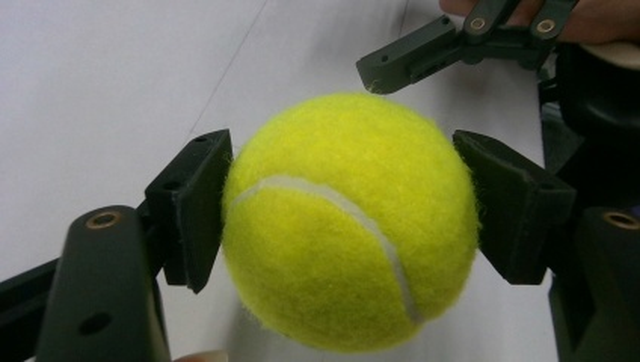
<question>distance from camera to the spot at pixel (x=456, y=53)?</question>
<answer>roughly 5.4 in</answer>
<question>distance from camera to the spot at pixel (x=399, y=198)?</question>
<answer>roughly 2.8 in</answer>
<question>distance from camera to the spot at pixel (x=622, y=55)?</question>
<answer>roughly 8.0 in</answer>
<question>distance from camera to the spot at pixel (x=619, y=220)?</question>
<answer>roughly 2.8 in</answer>
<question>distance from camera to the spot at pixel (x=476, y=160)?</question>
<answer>roughly 3.8 in</answer>
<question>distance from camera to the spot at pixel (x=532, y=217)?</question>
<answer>roughly 3.0 in</answer>
